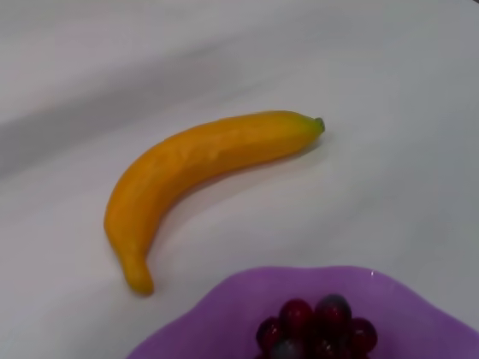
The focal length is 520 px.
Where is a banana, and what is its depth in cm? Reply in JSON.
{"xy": [201, 176], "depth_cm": 38.0}
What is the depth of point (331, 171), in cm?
40.9
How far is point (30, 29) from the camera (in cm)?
52.8
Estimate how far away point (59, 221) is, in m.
0.371
